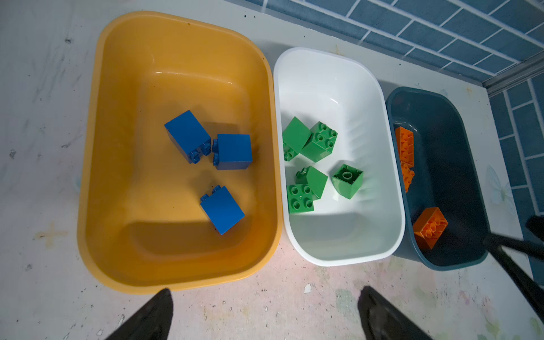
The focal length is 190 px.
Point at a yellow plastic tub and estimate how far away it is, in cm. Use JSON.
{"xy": [172, 65], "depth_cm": 23.7}
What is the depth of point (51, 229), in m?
0.19
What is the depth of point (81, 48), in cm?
22.6
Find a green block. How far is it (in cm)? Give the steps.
Pixel: (348, 176)
Opposite edges: (338, 192), (357, 169)
Size in the image = sqrt((357 - 338)**2 + (192 - 169)**2) = 30 px
Actual size ~ 4.2 cm
Distance from the camera = focal length * actual size / size in the image = 190 * 4.2 / 30 = 26.6 cm
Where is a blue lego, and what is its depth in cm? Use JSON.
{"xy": [231, 148], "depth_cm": 22.0}
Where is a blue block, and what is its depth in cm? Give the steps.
Pixel: (223, 211)
Opposite edges: (211, 194), (233, 225)
Size in the image = sqrt((233 - 211)**2 + (225 - 194)**2) = 38 px
Actual size ~ 3.9 cm
Distance from the camera = focal length * actual size / size in the image = 190 * 3.9 / 38 = 19.5 cm
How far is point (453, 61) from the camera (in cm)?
45.1
